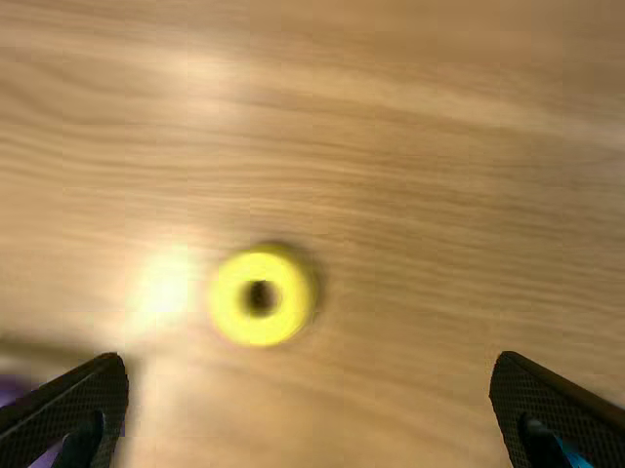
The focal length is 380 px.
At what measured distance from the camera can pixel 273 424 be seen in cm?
19.5

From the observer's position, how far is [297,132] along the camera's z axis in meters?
0.190

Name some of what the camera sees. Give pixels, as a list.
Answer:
- yellow ring [259, 294]

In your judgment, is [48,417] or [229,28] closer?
[48,417]

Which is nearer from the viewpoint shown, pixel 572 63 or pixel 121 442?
pixel 572 63

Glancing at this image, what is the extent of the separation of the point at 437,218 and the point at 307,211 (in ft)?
0.212

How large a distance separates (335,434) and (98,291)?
0.145 meters

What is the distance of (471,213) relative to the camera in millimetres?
185

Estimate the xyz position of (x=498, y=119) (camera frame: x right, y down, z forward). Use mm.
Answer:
(94, -57, 183)

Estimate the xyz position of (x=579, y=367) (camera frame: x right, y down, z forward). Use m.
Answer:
(0.133, 0.064, 0.183)

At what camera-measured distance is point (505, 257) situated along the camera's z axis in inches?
7.25

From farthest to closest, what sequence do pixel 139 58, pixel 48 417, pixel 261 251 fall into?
pixel 139 58
pixel 261 251
pixel 48 417

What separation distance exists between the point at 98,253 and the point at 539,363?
23.1cm

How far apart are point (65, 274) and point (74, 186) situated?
0.155 feet

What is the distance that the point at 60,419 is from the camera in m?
0.072

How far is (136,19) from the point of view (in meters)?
0.195

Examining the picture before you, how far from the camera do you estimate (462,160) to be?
0.185 m

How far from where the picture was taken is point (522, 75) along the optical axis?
18.2 cm
